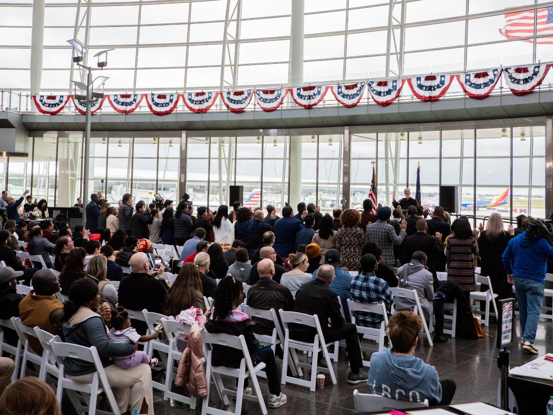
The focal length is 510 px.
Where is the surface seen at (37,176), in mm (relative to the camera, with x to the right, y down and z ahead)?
(-10605, -1352, 22571)

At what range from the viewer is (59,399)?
386 cm

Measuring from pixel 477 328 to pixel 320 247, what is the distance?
8.12 ft

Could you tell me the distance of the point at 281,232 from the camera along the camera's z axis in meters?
8.63

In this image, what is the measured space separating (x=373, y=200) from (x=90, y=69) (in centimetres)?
890

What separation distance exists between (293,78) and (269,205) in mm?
10535

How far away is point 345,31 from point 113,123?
32.2 ft

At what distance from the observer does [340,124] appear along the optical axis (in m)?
17.7

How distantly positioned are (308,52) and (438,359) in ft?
56.1

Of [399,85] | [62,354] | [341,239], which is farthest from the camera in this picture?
[399,85]

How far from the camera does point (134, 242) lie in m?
6.88

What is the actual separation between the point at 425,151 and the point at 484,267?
999 cm

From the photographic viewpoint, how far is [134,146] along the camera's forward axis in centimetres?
2194

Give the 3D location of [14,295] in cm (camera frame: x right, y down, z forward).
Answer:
(-241, 81, 469)

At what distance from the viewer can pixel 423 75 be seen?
48.9ft

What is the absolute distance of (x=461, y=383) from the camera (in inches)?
203

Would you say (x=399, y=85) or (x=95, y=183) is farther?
(x=95, y=183)

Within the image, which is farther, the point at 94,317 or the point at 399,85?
the point at 399,85

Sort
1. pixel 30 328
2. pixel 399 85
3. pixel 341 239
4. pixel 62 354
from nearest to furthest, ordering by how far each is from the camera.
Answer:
pixel 62 354 → pixel 30 328 → pixel 341 239 → pixel 399 85

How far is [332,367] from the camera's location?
5.37m

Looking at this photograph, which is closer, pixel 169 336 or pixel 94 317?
pixel 94 317

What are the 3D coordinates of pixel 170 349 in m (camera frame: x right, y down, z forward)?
(-0.94, 1.27, 4.56)

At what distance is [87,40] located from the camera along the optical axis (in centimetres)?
2366
